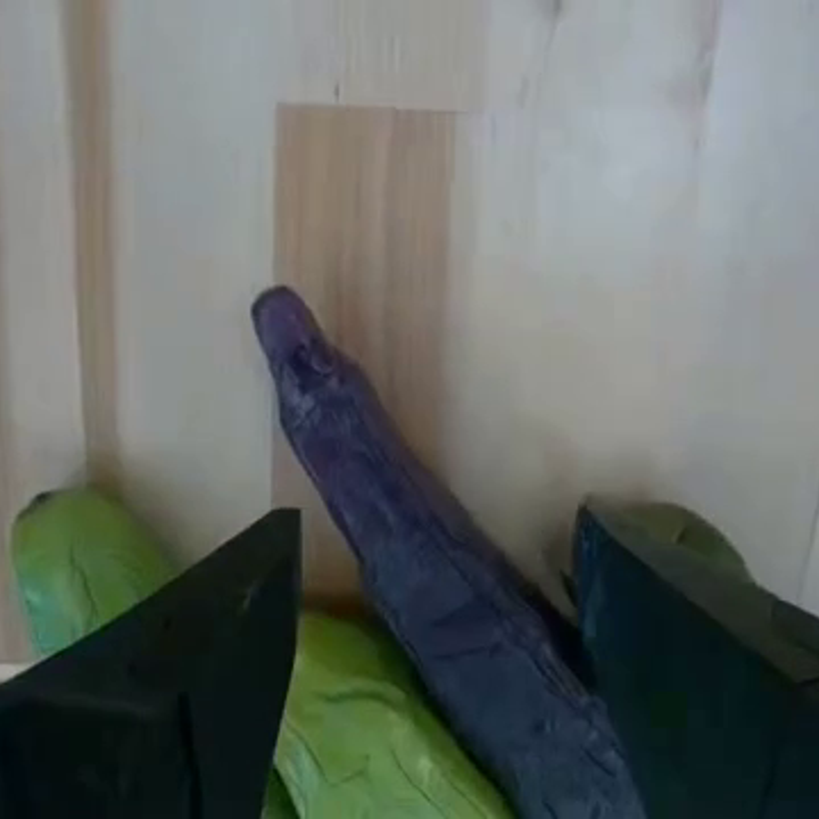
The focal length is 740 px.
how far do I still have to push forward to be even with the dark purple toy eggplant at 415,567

3.4 centimetres

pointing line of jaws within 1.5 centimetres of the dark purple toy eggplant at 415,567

nope

